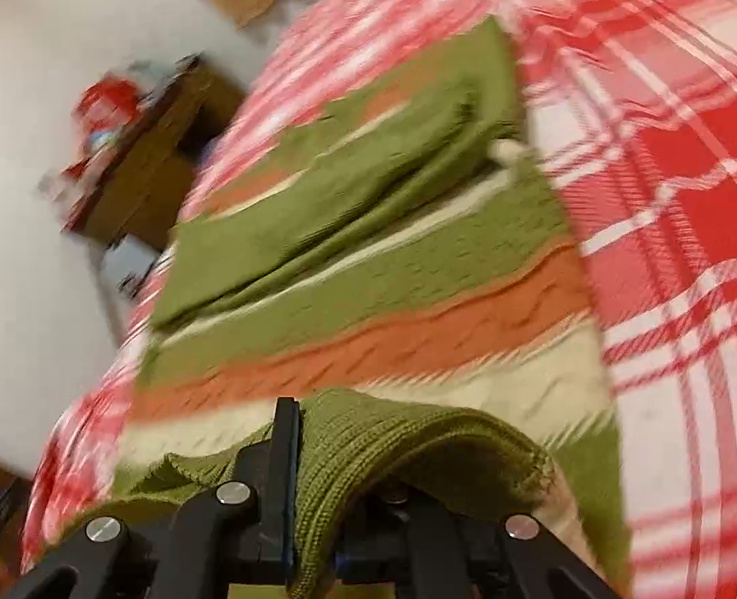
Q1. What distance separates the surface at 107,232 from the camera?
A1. 1727 mm

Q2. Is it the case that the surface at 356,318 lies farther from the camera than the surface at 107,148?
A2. no

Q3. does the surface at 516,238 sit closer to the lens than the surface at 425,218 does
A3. yes

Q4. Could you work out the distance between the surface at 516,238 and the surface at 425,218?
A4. 64 mm

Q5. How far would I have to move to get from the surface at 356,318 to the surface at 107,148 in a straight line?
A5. 1820 mm

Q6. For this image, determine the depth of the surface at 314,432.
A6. 94 mm

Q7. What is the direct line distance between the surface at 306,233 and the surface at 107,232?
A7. 1902 mm

